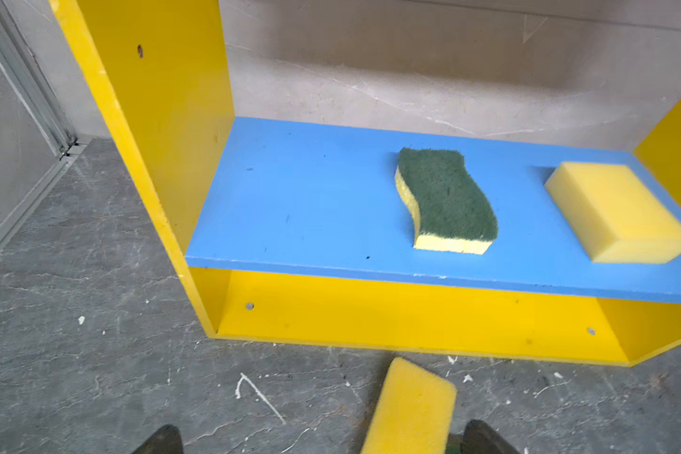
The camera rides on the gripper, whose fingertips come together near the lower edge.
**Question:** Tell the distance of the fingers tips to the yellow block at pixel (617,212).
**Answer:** That's about 33.5 cm.

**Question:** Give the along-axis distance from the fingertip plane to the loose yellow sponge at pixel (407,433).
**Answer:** 14.0 cm ahead.

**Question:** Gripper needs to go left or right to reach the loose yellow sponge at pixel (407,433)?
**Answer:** Going by the photo, right.

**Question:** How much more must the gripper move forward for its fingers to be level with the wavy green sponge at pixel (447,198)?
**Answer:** Something like 21.7 cm.

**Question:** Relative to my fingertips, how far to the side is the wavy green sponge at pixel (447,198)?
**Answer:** Approximately 11.5 cm right.

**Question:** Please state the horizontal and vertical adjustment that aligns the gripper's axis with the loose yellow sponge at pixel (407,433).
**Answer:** It's 8.3 cm right and 18.0 cm down in the gripper's frame.

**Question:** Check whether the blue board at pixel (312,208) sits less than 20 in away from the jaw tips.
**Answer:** yes

